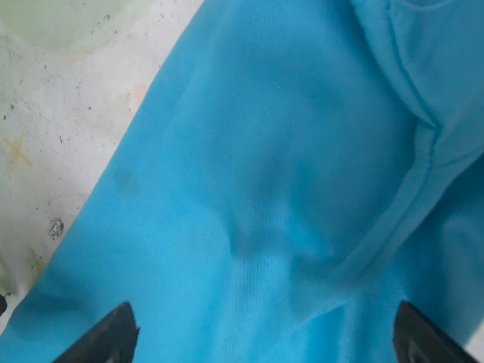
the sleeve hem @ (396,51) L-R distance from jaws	5 cm to the right
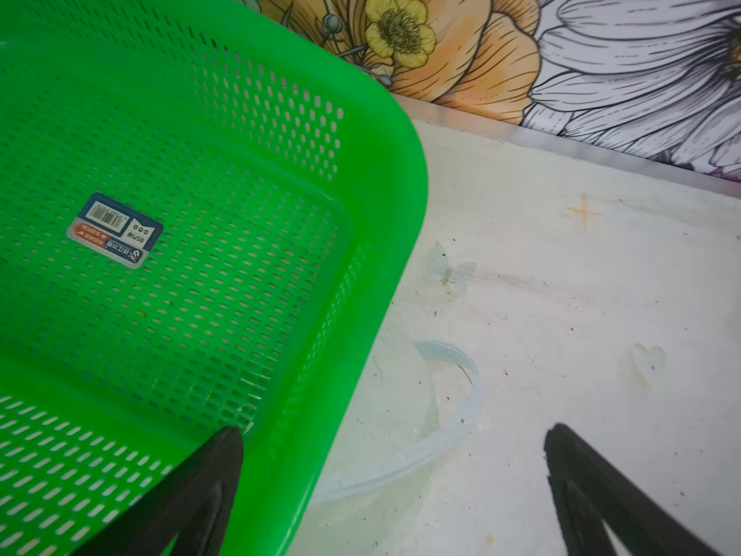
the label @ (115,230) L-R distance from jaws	20 cm to the left
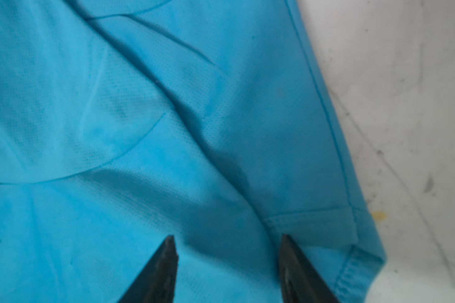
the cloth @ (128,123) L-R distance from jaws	5 cm to the left
